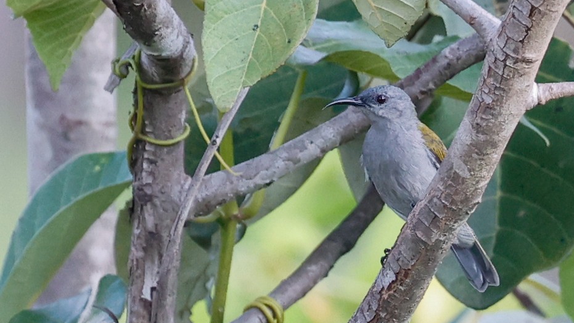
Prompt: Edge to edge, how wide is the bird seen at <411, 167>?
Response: 4.3 centimeters

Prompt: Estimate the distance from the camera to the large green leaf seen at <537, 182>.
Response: 60.3 centimeters

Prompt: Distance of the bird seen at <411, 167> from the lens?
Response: 69.0 centimeters

